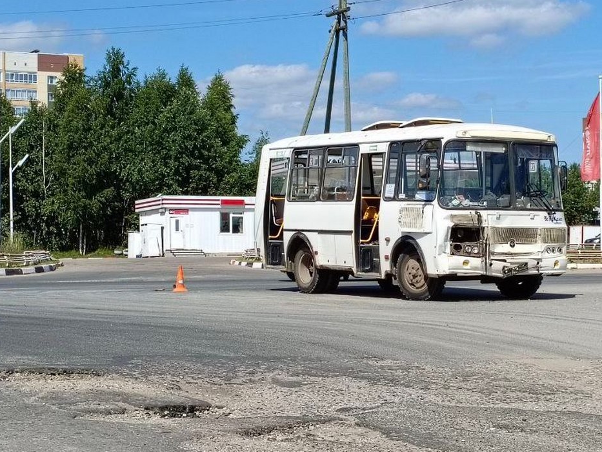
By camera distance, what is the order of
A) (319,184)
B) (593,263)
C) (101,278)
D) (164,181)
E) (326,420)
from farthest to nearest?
(164,181) → (593,263) → (101,278) → (319,184) → (326,420)

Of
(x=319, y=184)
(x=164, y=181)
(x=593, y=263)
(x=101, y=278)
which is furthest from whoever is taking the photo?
(x=164, y=181)

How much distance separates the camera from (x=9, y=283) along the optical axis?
27393mm

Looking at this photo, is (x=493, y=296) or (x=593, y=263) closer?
(x=493, y=296)

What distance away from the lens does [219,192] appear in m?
72.7

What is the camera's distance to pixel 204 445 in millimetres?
6278

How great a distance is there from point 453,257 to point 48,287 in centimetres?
1154

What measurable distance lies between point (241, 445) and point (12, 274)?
3217cm

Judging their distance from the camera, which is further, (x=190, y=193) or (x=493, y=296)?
(x=190, y=193)

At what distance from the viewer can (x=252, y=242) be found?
55298 mm

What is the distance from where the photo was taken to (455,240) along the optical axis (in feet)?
56.8

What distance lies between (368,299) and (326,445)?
41.5 ft

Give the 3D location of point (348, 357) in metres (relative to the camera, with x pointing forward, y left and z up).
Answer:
(10.33, -0.50, -1.37)

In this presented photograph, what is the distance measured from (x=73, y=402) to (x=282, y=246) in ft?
45.6

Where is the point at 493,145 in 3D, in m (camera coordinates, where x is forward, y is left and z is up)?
(17.74, -3.46, 1.44)

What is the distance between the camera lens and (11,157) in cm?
7057

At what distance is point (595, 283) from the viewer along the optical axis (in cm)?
2453

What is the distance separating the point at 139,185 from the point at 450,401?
221ft

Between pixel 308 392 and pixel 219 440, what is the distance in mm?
1874

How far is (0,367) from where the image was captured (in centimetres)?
952

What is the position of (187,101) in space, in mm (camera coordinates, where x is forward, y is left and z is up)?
(74453, 8570, 9374)

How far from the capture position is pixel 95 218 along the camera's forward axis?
78910mm
